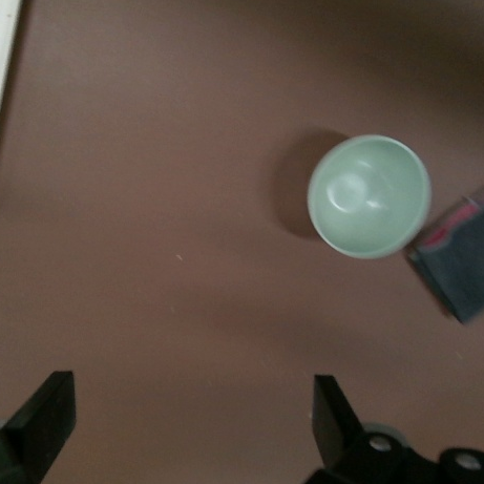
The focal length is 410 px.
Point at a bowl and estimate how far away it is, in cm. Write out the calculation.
Position in the image: (370, 191)
Edge pixels: (369, 135), (369, 257)
Apparent span = 257 - 135 = 122 px
Real span ≈ 12.1 cm
Distance = focal length · real span / apparent span = 410 · 12.1 / 122 = 40.7 cm
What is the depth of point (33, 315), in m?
0.463
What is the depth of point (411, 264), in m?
0.474
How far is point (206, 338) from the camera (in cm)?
48.2
